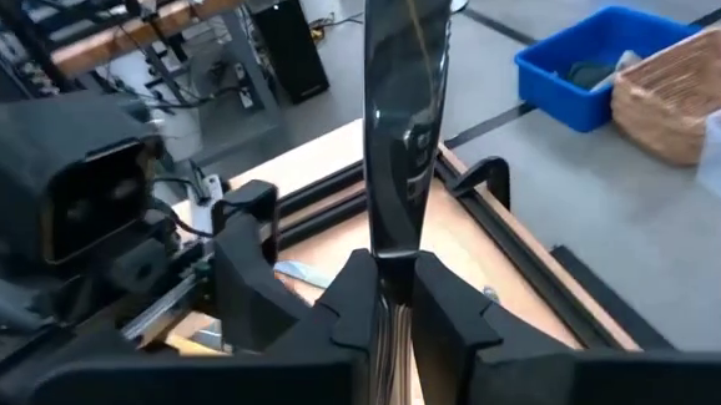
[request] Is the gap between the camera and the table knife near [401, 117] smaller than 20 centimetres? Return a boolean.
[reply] true
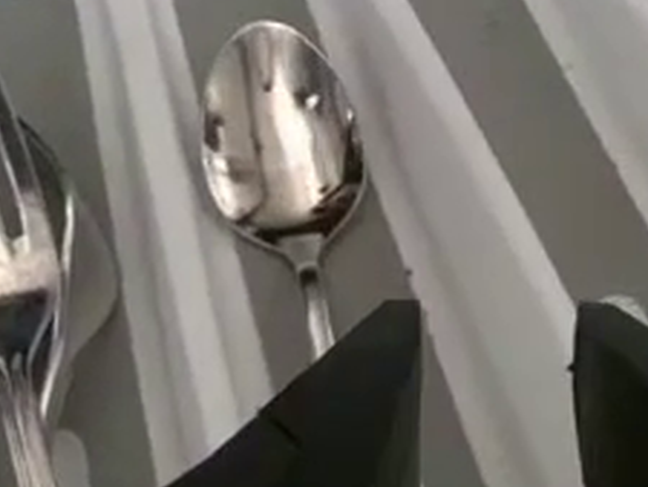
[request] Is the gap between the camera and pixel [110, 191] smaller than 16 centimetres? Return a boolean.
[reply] false
